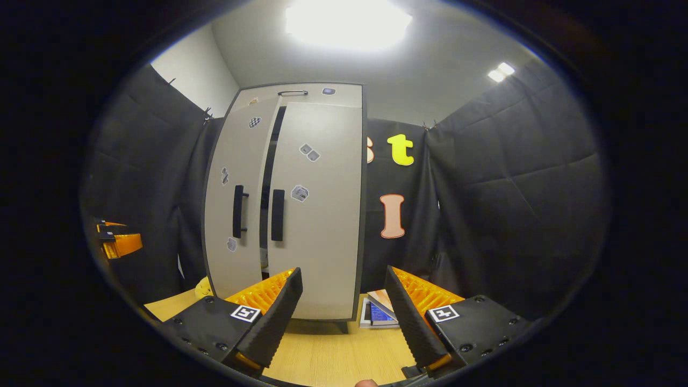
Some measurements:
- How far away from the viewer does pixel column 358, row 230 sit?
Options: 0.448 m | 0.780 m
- 0.448 m
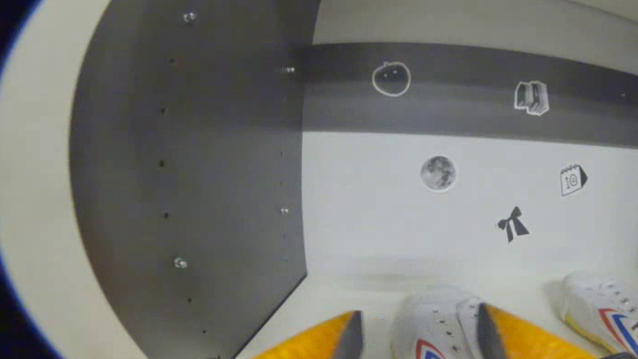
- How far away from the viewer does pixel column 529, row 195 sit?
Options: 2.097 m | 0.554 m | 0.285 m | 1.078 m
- 0.285 m
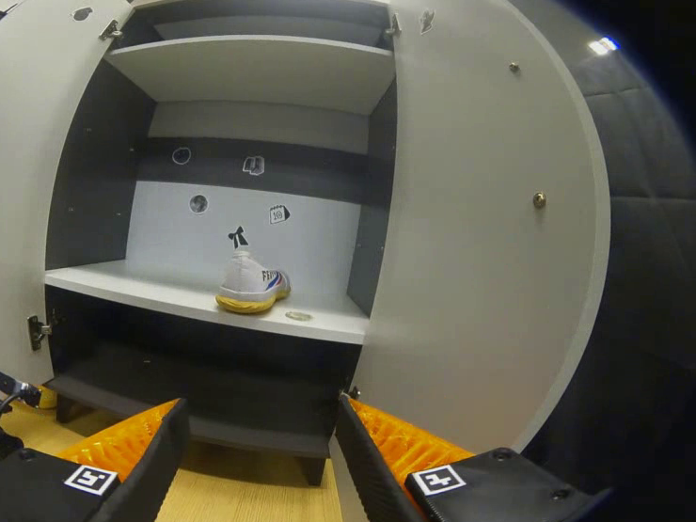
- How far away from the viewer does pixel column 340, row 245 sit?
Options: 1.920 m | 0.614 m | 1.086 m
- 0.614 m
